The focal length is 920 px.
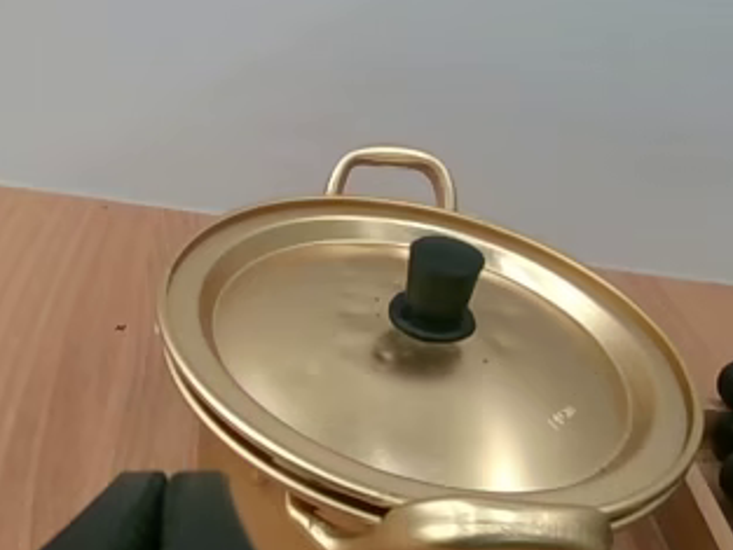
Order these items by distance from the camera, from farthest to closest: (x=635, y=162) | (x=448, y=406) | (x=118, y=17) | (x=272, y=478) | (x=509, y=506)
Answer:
1. (x=635, y=162)
2. (x=118, y=17)
3. (x=448, y=406)
4. (x=272, y=478)
5. (x=509, y=506)

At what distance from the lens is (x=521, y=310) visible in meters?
0.317

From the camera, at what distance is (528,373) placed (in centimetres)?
28.1

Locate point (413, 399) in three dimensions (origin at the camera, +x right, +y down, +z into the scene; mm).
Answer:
(13, 35, 259)

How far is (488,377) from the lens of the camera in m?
0.273

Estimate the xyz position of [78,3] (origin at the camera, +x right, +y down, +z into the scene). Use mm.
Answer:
(-139, -131, 430)

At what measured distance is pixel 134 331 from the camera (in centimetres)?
38.6

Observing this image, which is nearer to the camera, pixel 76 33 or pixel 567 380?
pixel 567 380

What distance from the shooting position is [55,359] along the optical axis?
0.358 metres

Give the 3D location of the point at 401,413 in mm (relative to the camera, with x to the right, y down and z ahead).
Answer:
(9, 38, 253)

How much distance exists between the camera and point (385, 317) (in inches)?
11.45

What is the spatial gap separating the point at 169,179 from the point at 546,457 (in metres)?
0.295

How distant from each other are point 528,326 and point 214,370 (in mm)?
108

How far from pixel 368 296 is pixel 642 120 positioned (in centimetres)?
24.2

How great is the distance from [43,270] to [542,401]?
24.9cm

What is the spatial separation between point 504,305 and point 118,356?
6.30 inches

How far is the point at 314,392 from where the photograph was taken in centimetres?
25.6

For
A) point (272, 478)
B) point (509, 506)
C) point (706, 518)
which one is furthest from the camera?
point (706, 518)

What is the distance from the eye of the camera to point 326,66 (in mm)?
456

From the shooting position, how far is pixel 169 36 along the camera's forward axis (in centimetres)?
44.2

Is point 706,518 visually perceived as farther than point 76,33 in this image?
No

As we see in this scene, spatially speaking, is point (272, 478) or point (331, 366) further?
point (331, 366)

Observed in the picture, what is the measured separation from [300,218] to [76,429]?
0.113m
